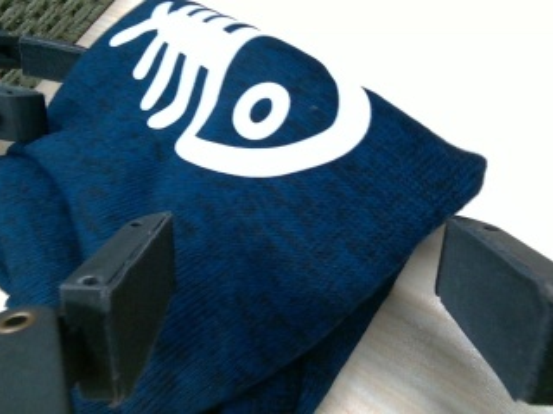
<question>From the surface at (x=491, y=364), how far is the cloth seen at (x=249, y=199)?
Options: 0.03m | 0.33m | 0.07m | 0.16m</question>
<answer>0.07m</answer>
<question>What's the depth of the cloth seen at (x=249, y=199) in this frame?
Options: 0.20m | 0.35m | 0.07m | 0.12m</question>
<answer>0.12m</answer>
<question>Estimate the distance that separates the surface at (x=277, y=371) and the surface at (x=427, y=176).
Options: 0.14m | 0.29m | 0.58m | 0.07m</question>
<answer>0.07m</answer>
<question>So how far away from us is the surface at (x=168, y=264) in this picture?
Options: 0.09m | 0.01m | 0.02m | 0.05m</question>
<answer>0.09m</answer>
<question>Can you see whether the surface at (x=132, y=247) or the surface at (x=277, y=371) is farther from the camera?
Options: the surface at (x=132, y=247) | the surface at (x=277, y=371)</question>
<answer>the surface at (x=277, y=371)</answer>
<question>Does the surface at (x=427, y=176) fall at a range of less than 0.05m from the camera?
Options: Yes | No</question>
<answer>No</answer>
<question>the surface at (x=517, y=242) further from lens than the surface at (x=225, y=297)
Options: No | Yes</question>
<answer>No</answer>
<question>Can you measure the surface at (x=517, y=242) to the surface at (x=132, y=247)?
Options: 0.04m | 0.08m</question>
<answer>0.08m</answer>
